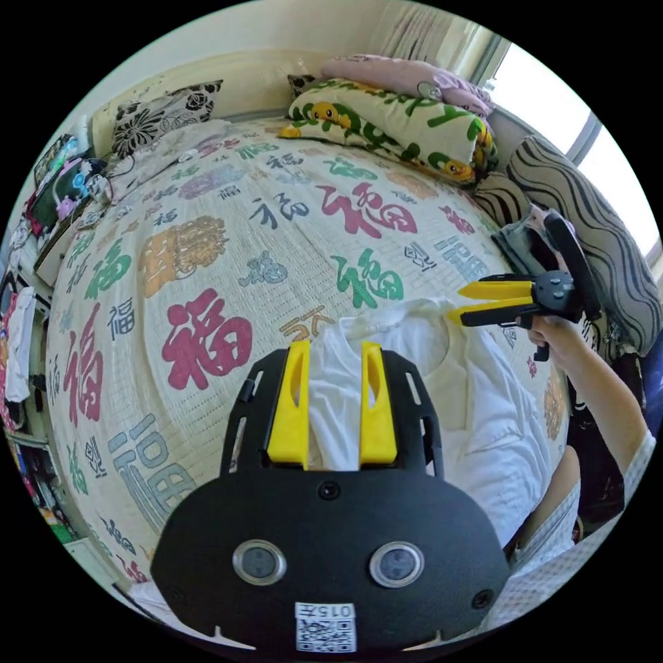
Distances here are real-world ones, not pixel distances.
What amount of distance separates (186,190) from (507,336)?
82.1 centimetres

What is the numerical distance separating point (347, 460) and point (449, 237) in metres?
0.490

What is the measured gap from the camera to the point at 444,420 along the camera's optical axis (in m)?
0.221

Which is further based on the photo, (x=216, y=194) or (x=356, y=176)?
(x=356, y=176)

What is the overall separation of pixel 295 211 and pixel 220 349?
0.905 feet

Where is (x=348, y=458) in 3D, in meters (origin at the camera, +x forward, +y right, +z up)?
(0.191, 0.015, -0.135)

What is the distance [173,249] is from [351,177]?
0.450 m

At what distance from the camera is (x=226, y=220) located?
0.285 metres

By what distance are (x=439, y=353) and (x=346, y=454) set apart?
0.604 ft

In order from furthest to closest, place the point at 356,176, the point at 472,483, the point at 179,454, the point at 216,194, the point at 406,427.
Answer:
the point at 356,176, the point at 216,194, the point at 472,483, the point at 179,454, the point at 406,427

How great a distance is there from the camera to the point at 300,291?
0.254 metres

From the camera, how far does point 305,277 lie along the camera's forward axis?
0.263m

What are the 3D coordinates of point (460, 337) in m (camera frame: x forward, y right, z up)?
(0.259, 0.193, 0.000)

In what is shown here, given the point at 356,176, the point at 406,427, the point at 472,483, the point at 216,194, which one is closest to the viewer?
the point at 406,427

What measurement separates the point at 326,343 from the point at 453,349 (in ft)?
0.627

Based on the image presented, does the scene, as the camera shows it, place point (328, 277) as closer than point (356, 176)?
Yes

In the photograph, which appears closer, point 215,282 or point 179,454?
point 179,454

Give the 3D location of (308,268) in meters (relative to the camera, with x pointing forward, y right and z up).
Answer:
(0.269, -0.038, 0.099)

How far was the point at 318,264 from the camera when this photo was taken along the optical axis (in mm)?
274

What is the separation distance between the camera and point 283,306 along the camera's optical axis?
0.796ft

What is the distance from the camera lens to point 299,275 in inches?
10.32

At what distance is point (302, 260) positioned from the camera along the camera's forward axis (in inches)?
10.73

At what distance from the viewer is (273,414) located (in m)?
0.073
